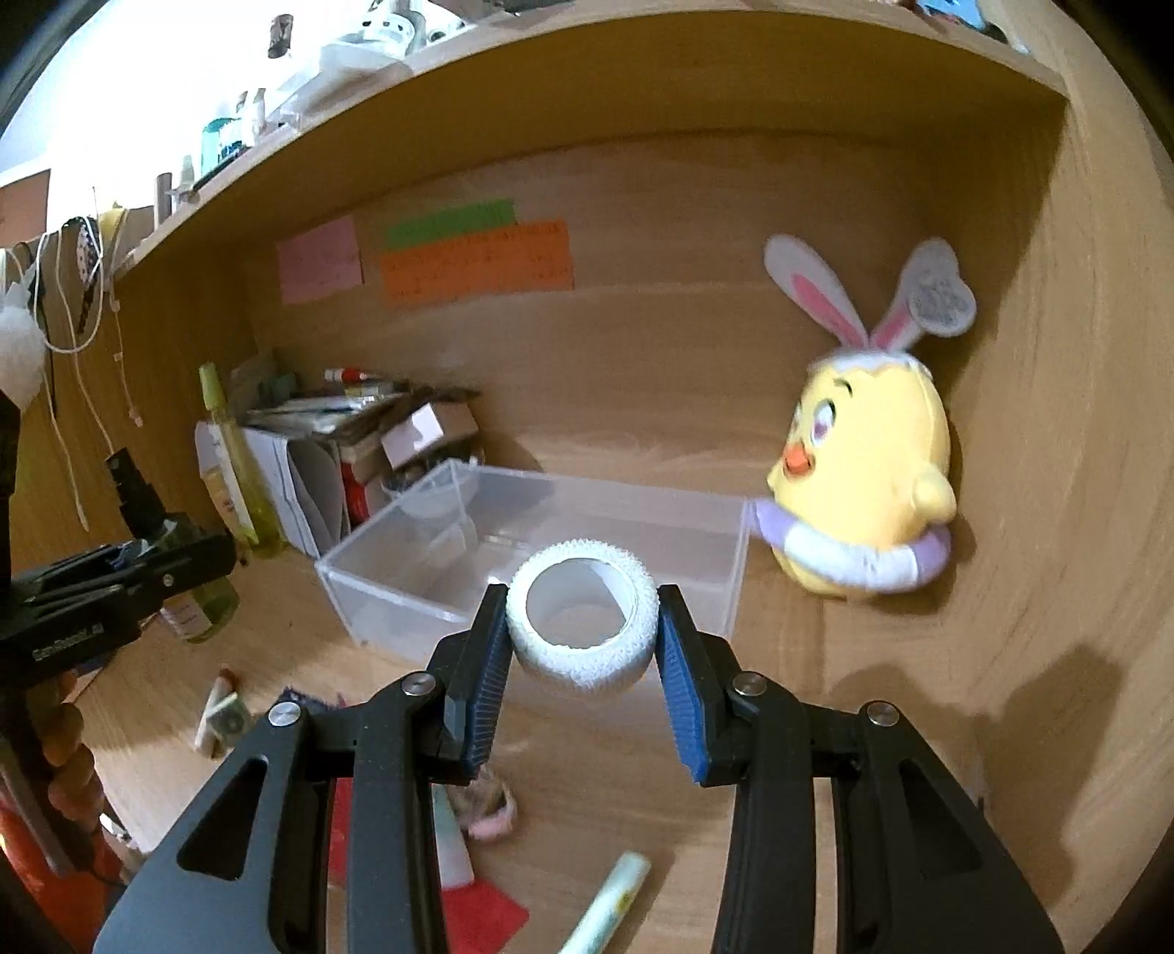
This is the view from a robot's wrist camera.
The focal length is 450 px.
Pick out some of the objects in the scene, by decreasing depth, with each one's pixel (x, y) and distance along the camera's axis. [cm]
1. pink sticky note: [315, 264], 41.9 cm
2. small white box: [434, 425], 39.4 cm
3. yellow liquid bottle: [257, 523], 39.1 cm
4. orange sticky note: [533, 256], 36.6 cm
5. green sticky note: [477, 217], 35.8 cm
6. clear plastic bin: [417, 574], 34.7 cm
7. yellow plush toy: [863, 500], 23.3 cm

